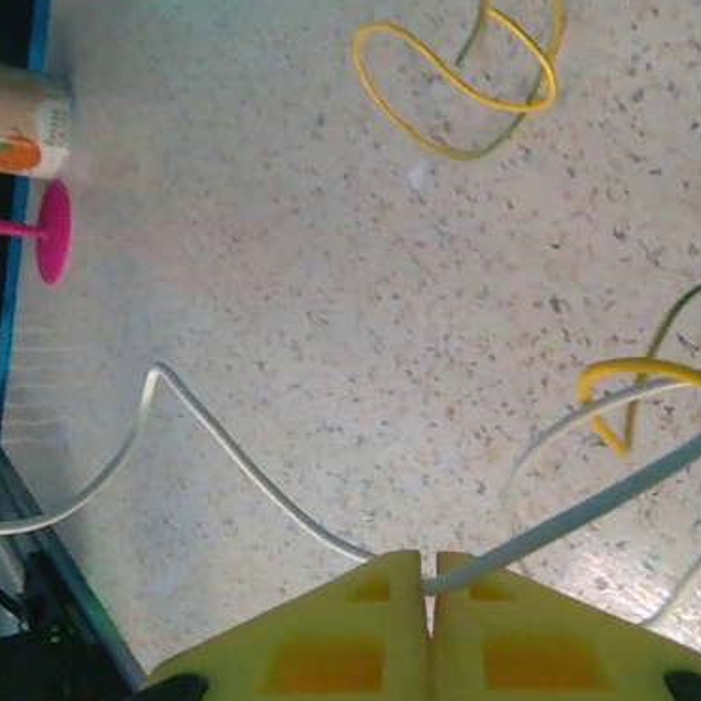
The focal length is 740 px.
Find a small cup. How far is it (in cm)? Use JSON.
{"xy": [4, 114], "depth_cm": 47.4}
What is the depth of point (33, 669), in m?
0.42
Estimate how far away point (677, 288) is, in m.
0.18
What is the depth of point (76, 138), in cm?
50.2
